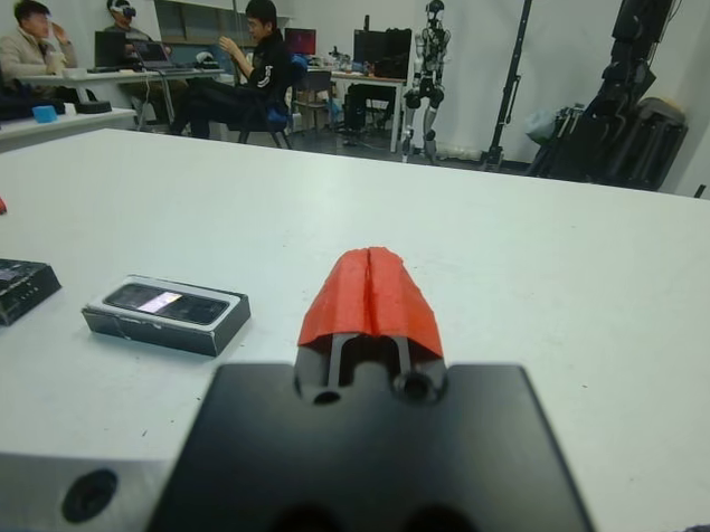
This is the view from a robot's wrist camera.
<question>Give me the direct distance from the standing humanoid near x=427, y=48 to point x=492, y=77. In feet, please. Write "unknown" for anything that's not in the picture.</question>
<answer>Around 2 ft.</answer>
